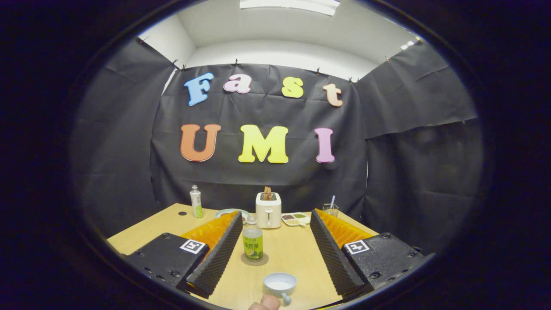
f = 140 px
Point to the white toaster, then give the depth in m.
Answer:
268,209, 0.587 m
